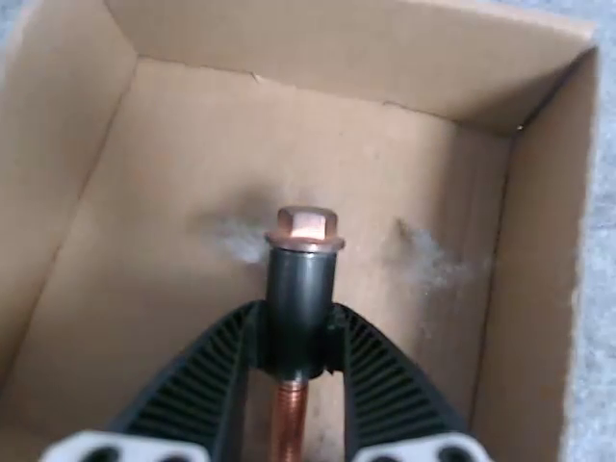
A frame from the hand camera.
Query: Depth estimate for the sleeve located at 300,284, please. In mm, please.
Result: ~113 millimeters
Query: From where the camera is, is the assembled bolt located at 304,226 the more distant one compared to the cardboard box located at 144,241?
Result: no
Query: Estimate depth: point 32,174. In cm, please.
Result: ~14.0 centimeters
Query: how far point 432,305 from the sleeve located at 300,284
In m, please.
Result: ~0.060 meters
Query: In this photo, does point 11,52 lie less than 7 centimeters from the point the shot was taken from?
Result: no
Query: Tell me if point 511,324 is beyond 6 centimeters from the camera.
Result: yes
